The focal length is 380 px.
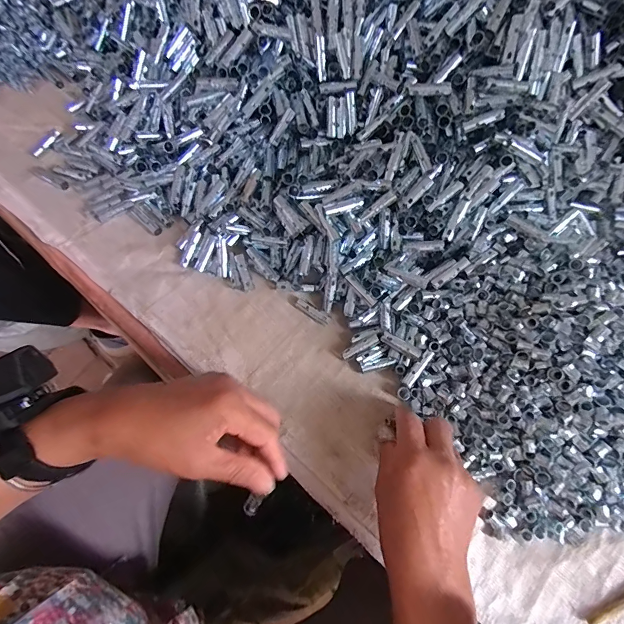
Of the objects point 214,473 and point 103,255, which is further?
point 103,255

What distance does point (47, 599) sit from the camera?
0.246 meters

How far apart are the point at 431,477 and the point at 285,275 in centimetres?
22.5

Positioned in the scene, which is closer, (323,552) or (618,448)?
(618,448)

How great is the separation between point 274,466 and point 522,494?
0.715 ft

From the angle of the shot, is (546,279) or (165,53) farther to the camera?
(165,53)

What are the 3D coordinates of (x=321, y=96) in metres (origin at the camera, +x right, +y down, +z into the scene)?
(0.009, -0.225, 0.399)

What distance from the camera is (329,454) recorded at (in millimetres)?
348

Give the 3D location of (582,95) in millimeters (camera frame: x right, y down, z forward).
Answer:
(251, -201, 354)

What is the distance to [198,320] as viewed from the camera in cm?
37.8

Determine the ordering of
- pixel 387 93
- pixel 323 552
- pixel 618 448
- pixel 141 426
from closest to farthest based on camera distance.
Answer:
1. pixel 141 426
2. pixel 618 448
3. pixel 387 93
4. pixel 323 552

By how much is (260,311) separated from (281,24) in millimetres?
294

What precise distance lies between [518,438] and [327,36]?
16.42 inches

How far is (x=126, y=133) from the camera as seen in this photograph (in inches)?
15.87

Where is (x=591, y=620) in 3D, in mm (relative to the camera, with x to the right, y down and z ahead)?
(228, 252, 312)

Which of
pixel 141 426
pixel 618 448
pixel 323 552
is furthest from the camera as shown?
pixel 323 552

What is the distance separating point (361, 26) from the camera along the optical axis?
1.247 feet

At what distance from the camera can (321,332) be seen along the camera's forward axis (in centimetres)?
38.8

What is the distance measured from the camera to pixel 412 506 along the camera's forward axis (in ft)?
0.872

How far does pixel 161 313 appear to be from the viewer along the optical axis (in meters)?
0.375

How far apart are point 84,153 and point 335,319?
1.070ft

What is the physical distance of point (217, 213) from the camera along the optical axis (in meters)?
0.387

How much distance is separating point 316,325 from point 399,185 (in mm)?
156
